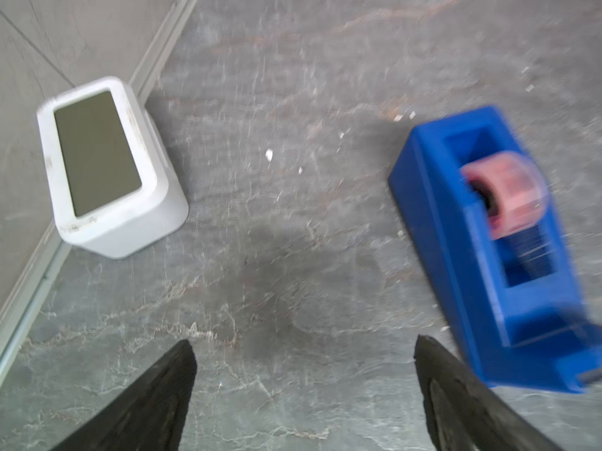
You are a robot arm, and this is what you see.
[request] camera to point (184,94) distance pls
(Unit: m) Answer in JSON.
[reply] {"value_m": 0.276}
[request] Which is the more distant of point (369,129) and point (296,47)? Answer in JSON.
[reply] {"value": "point (296,47)"}
[request] Guess how far point (237,252) is from the lens. (Unit: m) Answer in JSON.
[reply] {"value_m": 0.208}
